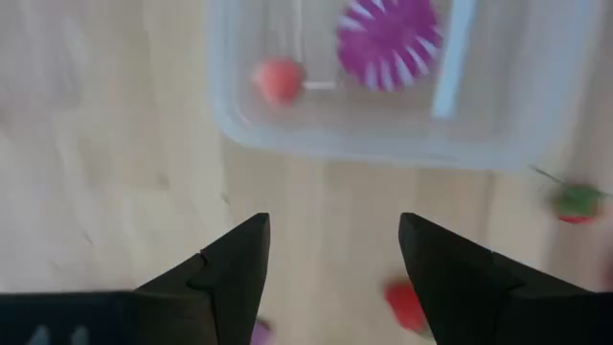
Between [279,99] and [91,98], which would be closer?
[279,99]

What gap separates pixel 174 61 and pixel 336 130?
12.5 cm

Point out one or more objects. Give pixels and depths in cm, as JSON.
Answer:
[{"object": "spiky magenta fruit", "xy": [388, 41], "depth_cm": 15.8}]

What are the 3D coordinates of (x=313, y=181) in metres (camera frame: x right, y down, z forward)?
(0.003, 0.005, 0.228)

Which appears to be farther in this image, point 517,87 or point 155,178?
point 155,178

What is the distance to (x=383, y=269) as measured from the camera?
24.0cm

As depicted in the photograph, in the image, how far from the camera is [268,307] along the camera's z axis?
0.266 metres

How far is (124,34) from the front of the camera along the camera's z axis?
21.8 centimetres

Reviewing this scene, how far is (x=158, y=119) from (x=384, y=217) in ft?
0.603

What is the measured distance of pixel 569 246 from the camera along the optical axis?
0.215 metres

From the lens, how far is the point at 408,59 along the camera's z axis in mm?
159

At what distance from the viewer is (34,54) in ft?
0.758

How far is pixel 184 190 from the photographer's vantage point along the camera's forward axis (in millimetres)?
245

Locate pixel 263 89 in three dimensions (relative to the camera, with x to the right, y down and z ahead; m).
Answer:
(-0.028, -0.052, 0.189)

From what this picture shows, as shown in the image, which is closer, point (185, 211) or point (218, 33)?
point (218, 33)

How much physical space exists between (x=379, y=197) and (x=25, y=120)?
28.8 cm

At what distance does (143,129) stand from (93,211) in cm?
9.2

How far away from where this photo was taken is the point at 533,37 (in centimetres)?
18.3
